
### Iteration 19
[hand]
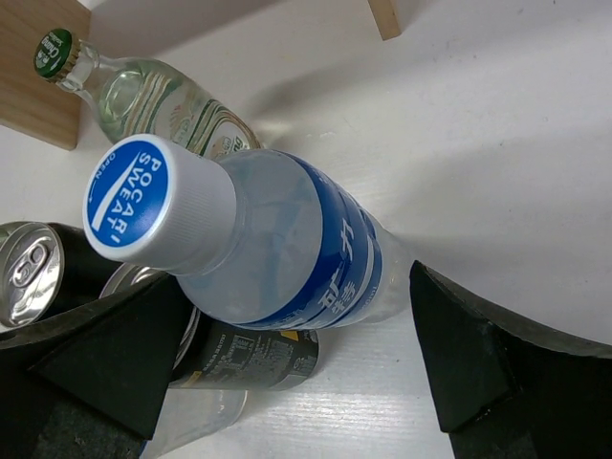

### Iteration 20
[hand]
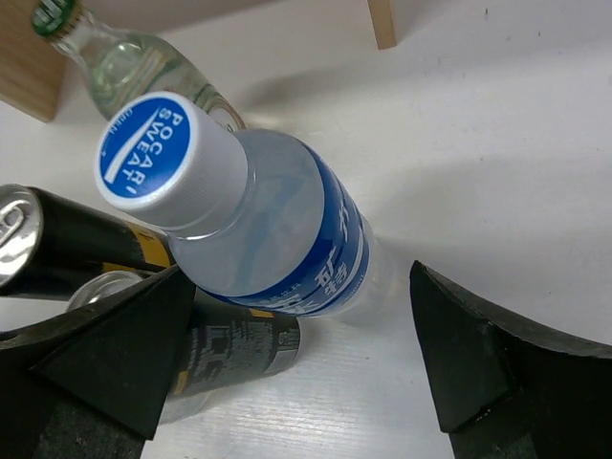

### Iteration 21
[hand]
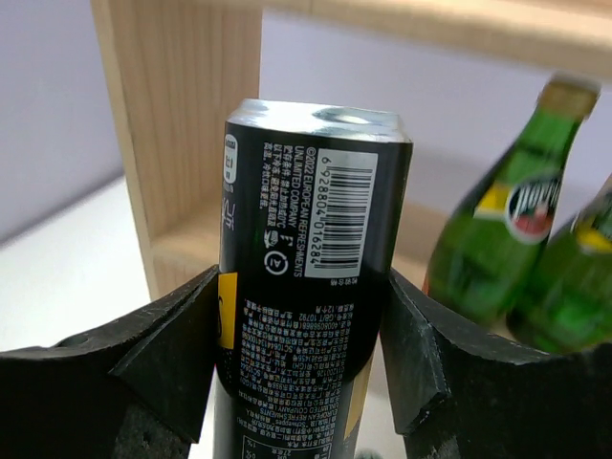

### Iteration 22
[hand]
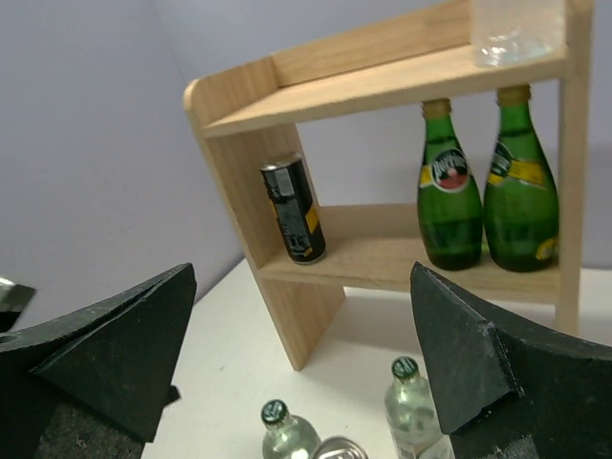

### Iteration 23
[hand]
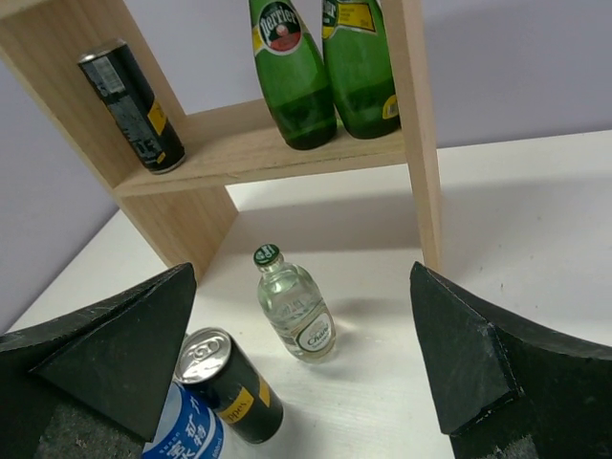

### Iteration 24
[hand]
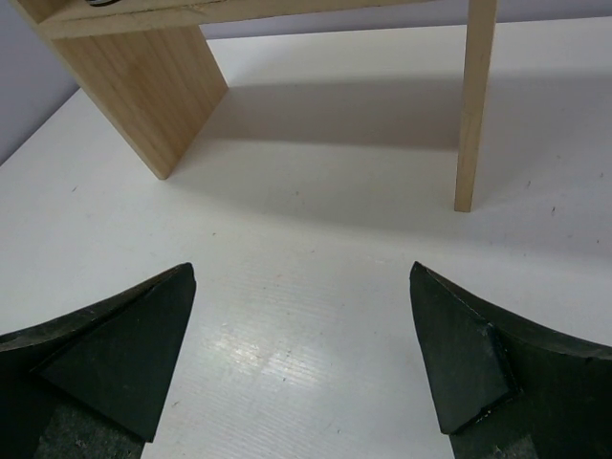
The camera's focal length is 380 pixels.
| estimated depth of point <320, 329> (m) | 0.329 |
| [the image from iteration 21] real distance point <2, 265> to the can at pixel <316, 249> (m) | 0.662 |
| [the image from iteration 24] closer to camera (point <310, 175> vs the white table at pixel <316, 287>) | white table at pixel <316, 287> |
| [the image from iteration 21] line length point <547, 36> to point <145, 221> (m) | 0.298 |
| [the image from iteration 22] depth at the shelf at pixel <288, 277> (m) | 0.524 |
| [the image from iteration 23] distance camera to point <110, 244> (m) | 0.810 |
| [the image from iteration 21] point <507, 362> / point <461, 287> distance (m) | 0.238 |
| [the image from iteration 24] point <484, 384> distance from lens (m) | 0.083 |
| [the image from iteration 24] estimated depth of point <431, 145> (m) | 0.418 |
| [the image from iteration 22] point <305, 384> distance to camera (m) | 0.611 |
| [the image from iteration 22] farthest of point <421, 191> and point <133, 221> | point <133, 221> |
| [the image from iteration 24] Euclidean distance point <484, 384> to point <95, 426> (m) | 0.088 |
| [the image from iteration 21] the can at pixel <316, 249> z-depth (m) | 0.095 |
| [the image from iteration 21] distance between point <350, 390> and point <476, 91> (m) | 0.502 |
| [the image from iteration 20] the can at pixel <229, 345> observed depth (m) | 0.177 |
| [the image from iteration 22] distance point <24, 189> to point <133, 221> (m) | 0.204 |
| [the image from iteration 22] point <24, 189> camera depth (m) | 0.621 |
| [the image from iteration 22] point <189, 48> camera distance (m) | 0.845 |
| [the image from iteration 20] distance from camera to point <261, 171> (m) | 0.108 |
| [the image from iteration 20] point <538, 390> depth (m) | 0.064 |
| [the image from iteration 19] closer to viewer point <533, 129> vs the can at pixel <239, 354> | can at pixel <239, 354> |
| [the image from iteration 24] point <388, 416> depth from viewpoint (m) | 0.276 |
